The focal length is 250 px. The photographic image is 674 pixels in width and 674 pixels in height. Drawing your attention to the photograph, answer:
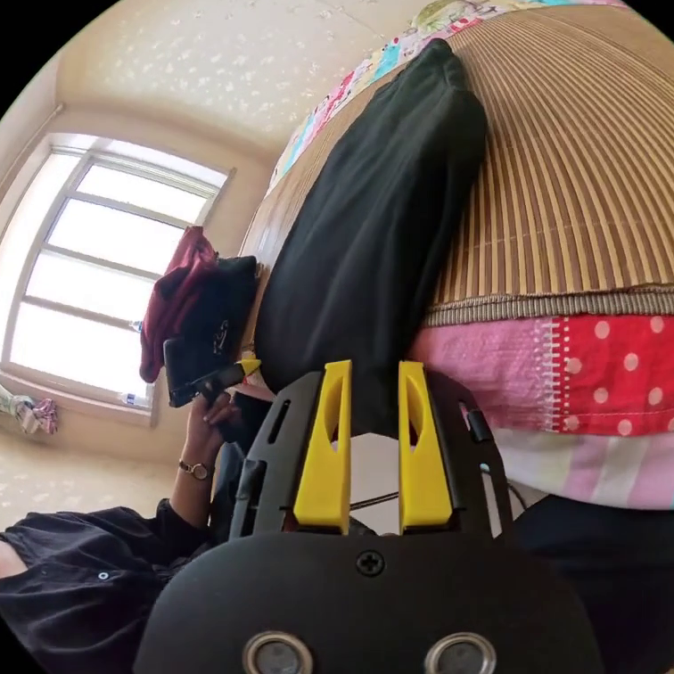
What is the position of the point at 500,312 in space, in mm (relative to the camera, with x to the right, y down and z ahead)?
(86, -15, 115)

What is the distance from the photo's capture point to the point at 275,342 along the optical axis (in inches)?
14.16

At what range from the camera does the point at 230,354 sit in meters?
0.590

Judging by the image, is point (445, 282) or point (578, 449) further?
point (445, 282)

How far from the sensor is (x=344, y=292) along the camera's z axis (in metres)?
0.209

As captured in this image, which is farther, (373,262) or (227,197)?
(227,197)

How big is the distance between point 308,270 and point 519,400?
270 millimetres

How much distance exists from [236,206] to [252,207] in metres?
0.111

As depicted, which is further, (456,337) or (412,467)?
(456,337)

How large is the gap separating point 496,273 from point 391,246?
0.242ft

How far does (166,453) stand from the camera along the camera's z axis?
1.256 meters

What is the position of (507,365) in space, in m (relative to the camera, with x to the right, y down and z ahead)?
(0.091, 0.013, 0.113)

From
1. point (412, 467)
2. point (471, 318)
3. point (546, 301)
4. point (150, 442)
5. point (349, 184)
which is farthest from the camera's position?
point (150, 442)

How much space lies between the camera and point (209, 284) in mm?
517

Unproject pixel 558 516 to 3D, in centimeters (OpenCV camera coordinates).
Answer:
(16.4, 13.1, 10.5)

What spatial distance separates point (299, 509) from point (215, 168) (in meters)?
2.127

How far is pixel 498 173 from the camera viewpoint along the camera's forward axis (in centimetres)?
13.9

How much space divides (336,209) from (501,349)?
259 millimetres

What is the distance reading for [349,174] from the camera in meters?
0.307

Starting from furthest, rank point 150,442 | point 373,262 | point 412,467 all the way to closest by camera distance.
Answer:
1. point 150,442
2. point 373,262
3. point 412,467

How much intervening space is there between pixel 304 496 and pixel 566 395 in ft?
0.415

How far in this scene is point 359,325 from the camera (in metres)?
0.191

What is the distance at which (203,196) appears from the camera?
62.52 inches
